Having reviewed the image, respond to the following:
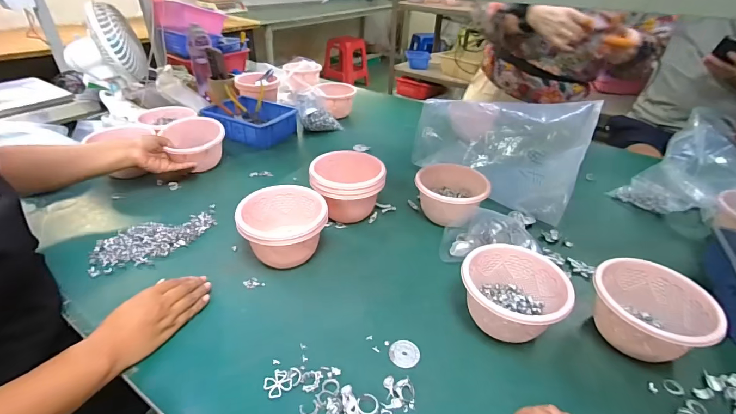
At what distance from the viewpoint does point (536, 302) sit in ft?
1.88

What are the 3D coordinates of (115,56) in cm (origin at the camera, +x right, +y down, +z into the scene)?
(-66.7, -39.5, 96.5)

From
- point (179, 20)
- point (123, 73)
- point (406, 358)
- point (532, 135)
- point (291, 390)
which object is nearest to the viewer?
point (291, 390)

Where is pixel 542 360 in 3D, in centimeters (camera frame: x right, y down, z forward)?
(24.7, 21.8, 51.9)

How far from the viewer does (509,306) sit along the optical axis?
0.57 meters

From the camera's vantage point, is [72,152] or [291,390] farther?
[72,152]

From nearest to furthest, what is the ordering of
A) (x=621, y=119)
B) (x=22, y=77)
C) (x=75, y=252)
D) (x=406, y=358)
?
(x=406, y=358) < (x=75, y=252) < (x=22, y=77) < (x=621, y=119)

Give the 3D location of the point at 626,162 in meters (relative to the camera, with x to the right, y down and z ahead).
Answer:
(0.716, -0.124, 1.013)

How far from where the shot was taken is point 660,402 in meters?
0.48

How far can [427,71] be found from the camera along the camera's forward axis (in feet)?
7.23

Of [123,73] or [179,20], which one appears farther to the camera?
[179,20]

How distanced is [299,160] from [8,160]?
595 mm

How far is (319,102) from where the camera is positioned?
1.22 metres

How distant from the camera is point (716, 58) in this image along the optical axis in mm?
1109

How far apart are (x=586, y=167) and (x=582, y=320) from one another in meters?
0.58

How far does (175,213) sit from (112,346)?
0.37 meters

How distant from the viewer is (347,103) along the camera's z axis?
121.8cm

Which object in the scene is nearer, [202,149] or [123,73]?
[202,149]

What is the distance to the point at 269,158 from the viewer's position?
1.04 meters

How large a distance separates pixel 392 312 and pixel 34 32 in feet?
4.47

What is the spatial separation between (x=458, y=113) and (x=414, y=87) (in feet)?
4.79

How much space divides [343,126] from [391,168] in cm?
33.4

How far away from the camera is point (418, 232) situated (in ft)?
2.43
